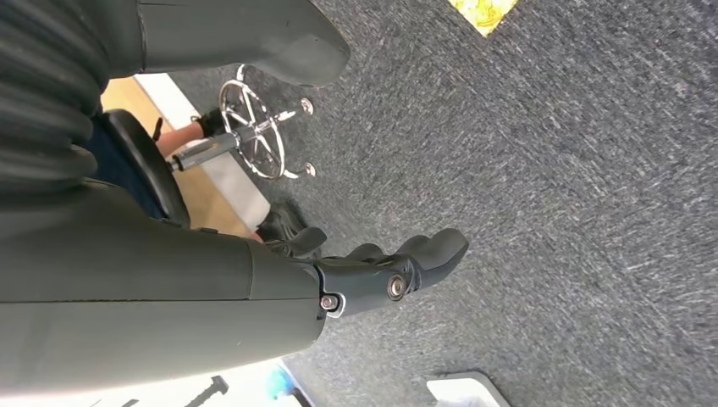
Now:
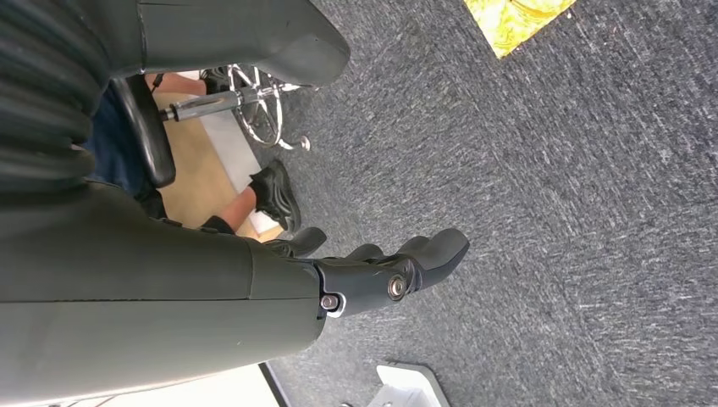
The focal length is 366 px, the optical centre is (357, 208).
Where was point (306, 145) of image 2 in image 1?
[311, 171]
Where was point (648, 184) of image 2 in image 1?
[669, 122]
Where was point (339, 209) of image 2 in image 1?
[357, 228]
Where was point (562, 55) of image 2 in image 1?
[548, 16]
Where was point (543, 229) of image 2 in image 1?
[569, 197]
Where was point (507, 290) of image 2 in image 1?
[546, 270]
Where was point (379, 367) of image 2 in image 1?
[429, 383]
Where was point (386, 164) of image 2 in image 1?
[394, 171]
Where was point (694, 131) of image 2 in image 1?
[705, 56]
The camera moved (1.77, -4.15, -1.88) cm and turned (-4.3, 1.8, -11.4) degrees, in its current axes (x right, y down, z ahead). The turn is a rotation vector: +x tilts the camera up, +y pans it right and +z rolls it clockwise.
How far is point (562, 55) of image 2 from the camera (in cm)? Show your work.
In image 1: (548, 16)
Lens distortion: small
With the camera's turn undone = (548, 16) rotated by (4.3, -1.8, 11.4) degrees = (578, 26)
Disparity in y = 26 − 55 = -29 px
Pixels from centre = 26 − 208 = -182 px
Depth = (focal length × move down − pixels from centre × move ahead) ÷ disparity = (366 × (-4.15) − (-182) × (-1.88)) ÷ (-29) = (-1518.9 − 342.16) ÷ (-29) = -1861.06 ÷ (-29) = 64.2 cm
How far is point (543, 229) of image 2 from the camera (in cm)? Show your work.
In image 1: (569, 197)
Lens distortion: small
With the camera's turn undone = (569, 197) rotated by (4.3, -1.8, 11.4) degrees = (555, 210)
Disparity in y = 210 − 229 = -19 px
Pixels from centre = 210 − 208 = 2 px
Depth = (focal length × move down − pixels from centre × move ahead) ÷ disparity = (366 × (-4.15) − 2 × (-1.88)) ÷ (-19) = (-1518.9 − (-3.76)) ÷ (-19) = -1515.14 ÷ (-19) = 79.7 cm
